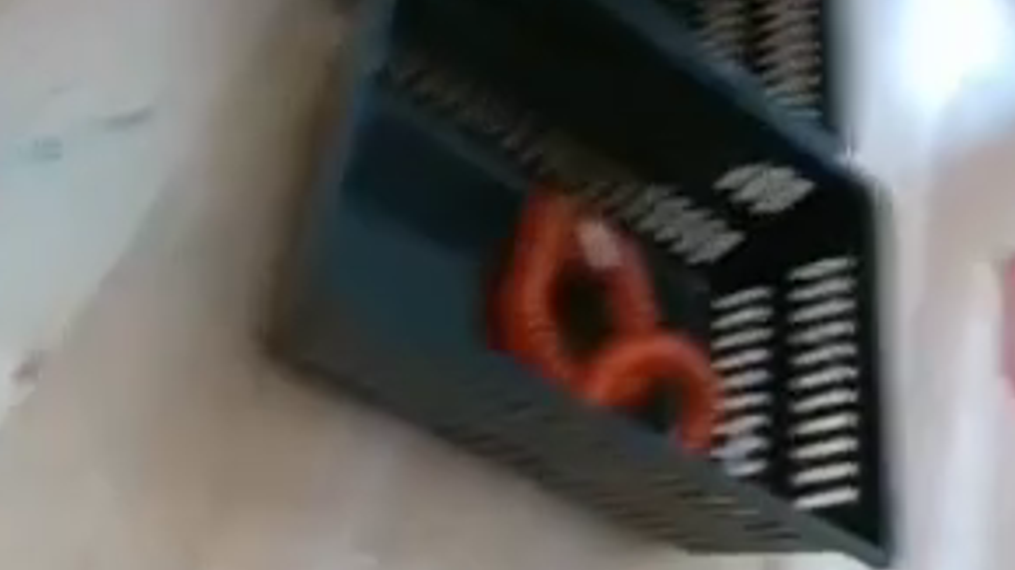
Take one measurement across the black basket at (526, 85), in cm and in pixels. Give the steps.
Physical size ~ 14.4 cm
Edge pixels: (352, 111), (879, 363)
Size in the image = sqrt((879 - 352)**2 + (363 - 111)**2) = 584 px
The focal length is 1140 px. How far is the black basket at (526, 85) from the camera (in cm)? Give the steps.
Distance from the camera = focal length * physical size / size in the image = 1140 * 14.4 / 584 = 28.1 cm
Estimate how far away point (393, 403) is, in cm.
24.8
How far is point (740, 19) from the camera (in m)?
0.35
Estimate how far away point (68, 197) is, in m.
0.23
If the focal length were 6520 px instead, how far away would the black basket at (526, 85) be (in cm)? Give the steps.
Distance from the camera = focal length * physical size / size in the image = 6520 * 14.4 / 584 = 160.8 cm
